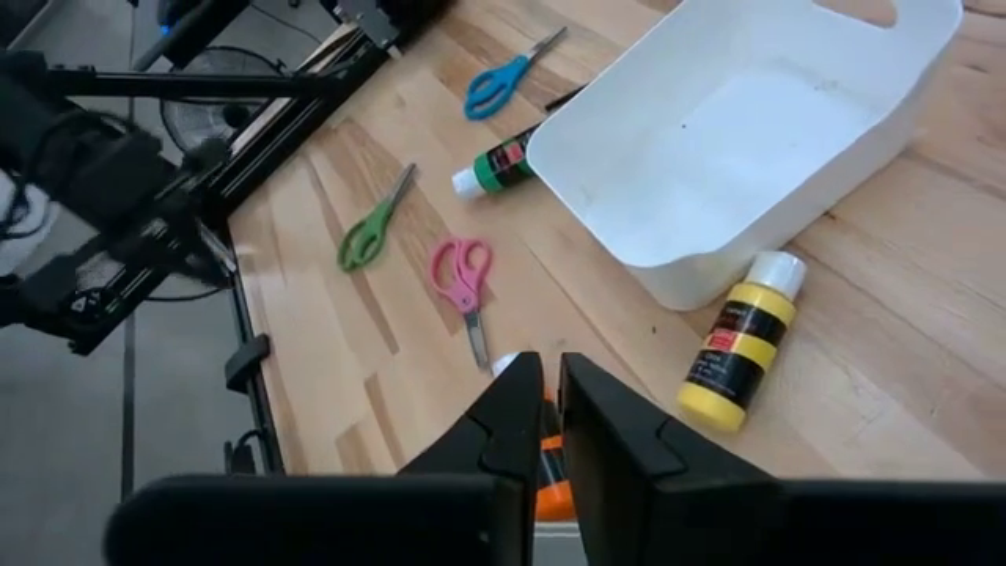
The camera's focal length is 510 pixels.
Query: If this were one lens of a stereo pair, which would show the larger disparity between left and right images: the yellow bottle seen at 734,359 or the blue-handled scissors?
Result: the yellow bottle
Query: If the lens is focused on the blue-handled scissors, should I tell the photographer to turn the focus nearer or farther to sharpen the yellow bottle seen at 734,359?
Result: nearer
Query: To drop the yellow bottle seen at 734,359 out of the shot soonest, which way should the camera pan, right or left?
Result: left
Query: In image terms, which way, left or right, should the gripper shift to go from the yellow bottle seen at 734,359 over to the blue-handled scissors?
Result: left
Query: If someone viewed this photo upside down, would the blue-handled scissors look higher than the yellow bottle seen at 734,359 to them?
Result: no
